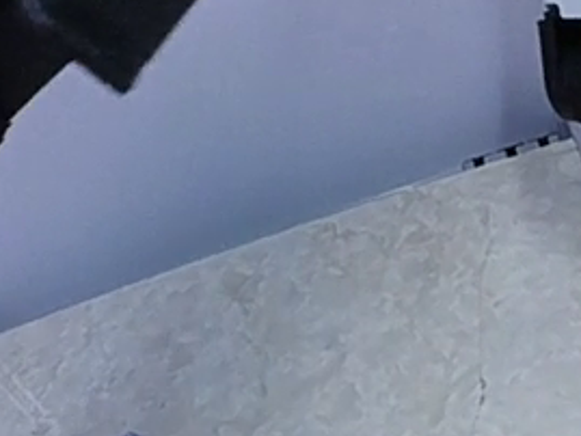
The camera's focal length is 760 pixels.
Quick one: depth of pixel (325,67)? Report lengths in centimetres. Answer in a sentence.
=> The distance between the lens and pixel (325,67) is 67.2 cm.
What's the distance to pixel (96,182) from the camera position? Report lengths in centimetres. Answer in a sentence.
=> From the lens, pixel (96,182) is about 77.0 cm away.
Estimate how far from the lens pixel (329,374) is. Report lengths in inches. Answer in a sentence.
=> From the lens, pixel (329,374) is about 19.2 in away.
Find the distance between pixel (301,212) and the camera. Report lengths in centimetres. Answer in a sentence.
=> The estimated depth of pixel (301,212) from the camera is 75.7 cm.
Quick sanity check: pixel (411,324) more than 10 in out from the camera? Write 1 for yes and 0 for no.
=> 1
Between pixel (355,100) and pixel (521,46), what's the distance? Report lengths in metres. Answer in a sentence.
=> Taking depth into account, pixel (355,100) and pixel (521,46) are 0.156 m apart.
